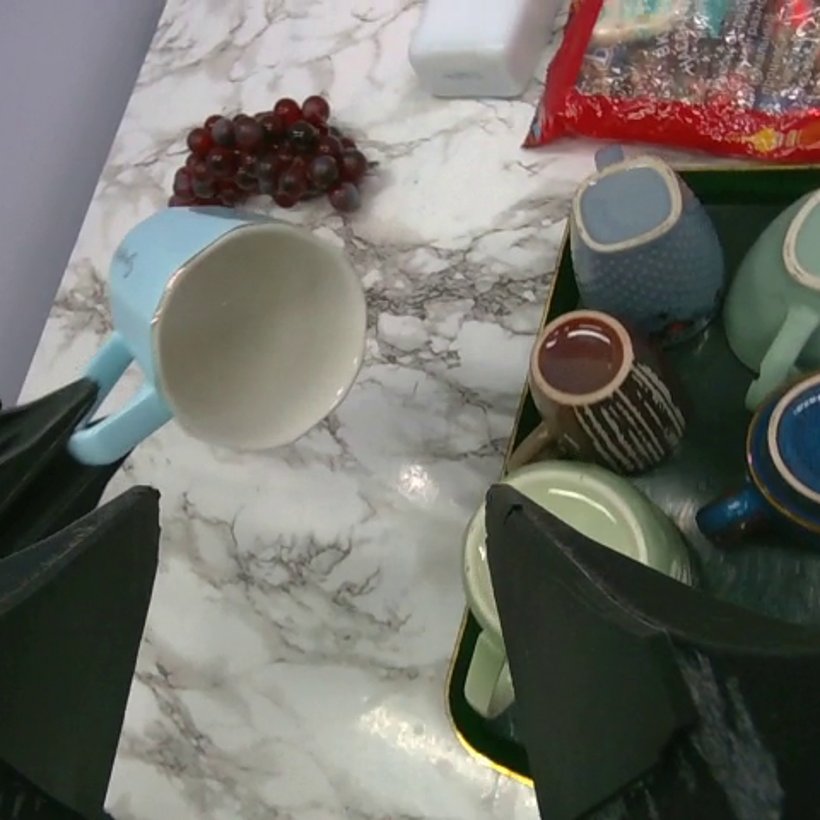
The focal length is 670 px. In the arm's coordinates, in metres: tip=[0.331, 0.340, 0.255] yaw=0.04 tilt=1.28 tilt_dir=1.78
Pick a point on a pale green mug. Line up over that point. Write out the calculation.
Pale green mug: at (808, 298)
Going straight down, the gripper lands at: (574, 592)
Error right in the image ≈ 0.122 m
Error up in the image ≈ 0.101 m
Image right, in the arm's axes = (cos(yaw), sin(yaw)) = (cos(0.04), sin(0.04)) = (0.999, 0.040)
Image up, in the arm's axes = (-sin(yaw), cos(yaw)) = (-0.040, 0.999)
Move = error right * image right + error up * image up = 0.122 * (0.999, 0.040) + 0.101 * (-0.040, 0.999) = (0.118, 0.106) m
New position = tip + move = (0.331, 0.340) + (0.118, 0.106) = (0.449, 0.446) m
Distance to move = sqrt(0.118^2 + 0.106^2) = 0.159 m
Lined up before moving (within 0.02 m)? 0.159 >= 0.02, so no
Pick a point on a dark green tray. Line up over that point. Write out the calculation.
Dark green tray: at (800, 588)
Going straight down, the gripper lands at: (574, 592)
Error right in the image ≈ 0.098 m
Error up in the image ≈ -0.006 m
Image right, in the arm's axes = (cos(yaw), sin(yaw)) = (cos(0.04), sin(0.04)) = (0.999, 0.040)
Image up, in the arm's axes = (-sin(yaw), cos(yaw)) = (-0.040, 0.999)
Move = error right * image right + error up * image up = 0.098 * (0.999, 0.040) + (-0.006) * (-0.040, 0.999) = (0.098, -0.002) m
New position = tip + move = (0.331, 0.340) + (0.098, -0.002) = (0.429, 0.338) m
Distance to move = sqrt(0.098^2 + (-0.002)^2) = 0.098 m
Lined up before moving (within 0.02 m)? 0.098 >= 0.02, so no
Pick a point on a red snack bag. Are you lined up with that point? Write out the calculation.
Red snack bag: at (740, 77)
Going straight down, the gripper lands at: (574, 592)
Error right in the image ≈ 0.125 m
Error up in the image ≈ 0.241 m
Image right, in the arm's axes = (cos(yaw), sin(yaw)) = (cos(0.04), sin(0.04)) = (0.999, 0.040)
Image up, in the arm's axes = (-sin(yaw), cos(yaw)) = (-0.040, 0.999)
Move = error right * image right + error up * image up = 0.125 * (0.999, 0.040) + 0.241 * (-0.040, 0.999) = (0.115, 0.246) m
New position = tip + move = (0.331, 0.340) + (0.115, 0.246) = (0.446, 0.586) m
Distance to move = sqrt(0.115^2 + 0.246^2) = 0.272 m
Lined up (within 0.02 m)? 0.272 >= 0.02, so no
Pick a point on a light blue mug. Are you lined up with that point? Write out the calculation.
Light blue mug: at (238, 311)
Going straight down, the gripper lands at: (574, 592)
Error right in the image ≈ -0.064 m
Error up in the image ≈ 0.088 m
Image right, in the arm's axes = (cos(yaw), sin(yaw)) = (cos(0.04), sin(0.04)) = (0.999, 0.040)
Image up, in the arm's axes = (-sin(yaw), cos(yaw)) = (-0.040, 0.999)
Move = error right * image right + error up * image up = -0.064 * (0.999, 0.040) + 0.088 * (-0.040, 0.999) = (-0.067, 0.085) m
New position = tip + move = (0.331, 0.340) + (-0.067, 0.085) = (0.264, 0.425) m
Distance to move = sqrt((-0.067)^2 + 0.085^2) = 0.108 m
Lined up (within 0.02 m)? 0.108 >= 0.02, so no
